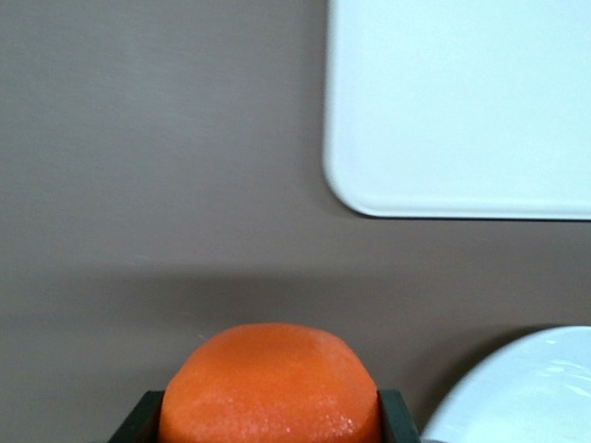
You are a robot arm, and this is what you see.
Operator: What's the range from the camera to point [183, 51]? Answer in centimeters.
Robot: Approximately 25.2 centimeters.
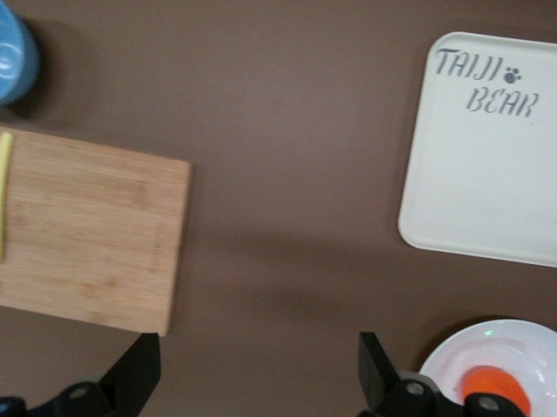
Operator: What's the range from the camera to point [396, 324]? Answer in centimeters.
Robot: Approximately 44.6 centimeters.
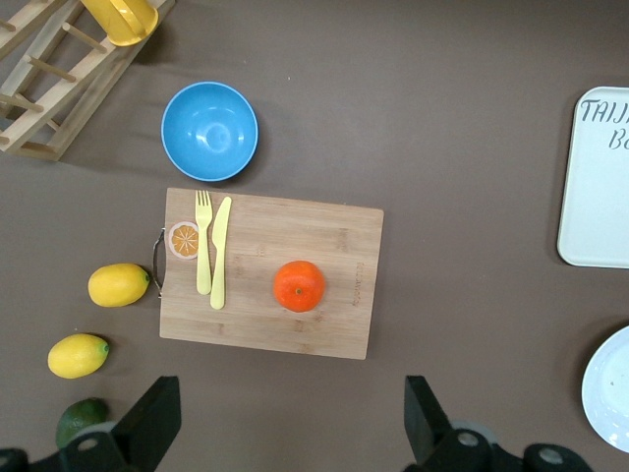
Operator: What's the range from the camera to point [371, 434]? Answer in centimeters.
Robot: Approximately 61.5 centimeters.
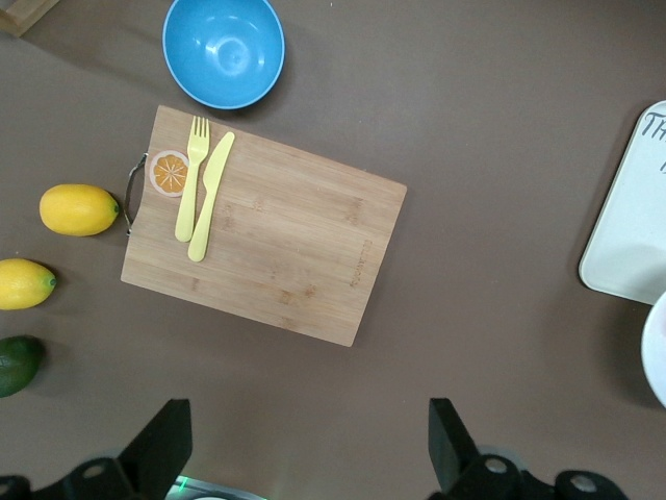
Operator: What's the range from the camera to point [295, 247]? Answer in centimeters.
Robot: Approximately 53.5 centimeters.
